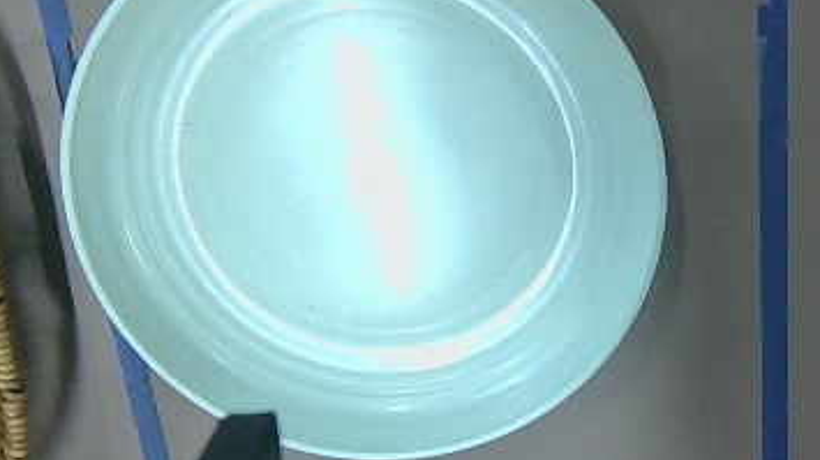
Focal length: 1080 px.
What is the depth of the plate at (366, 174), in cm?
35.0
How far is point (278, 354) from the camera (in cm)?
38.7
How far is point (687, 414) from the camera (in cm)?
40.5
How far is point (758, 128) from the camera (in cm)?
36.5
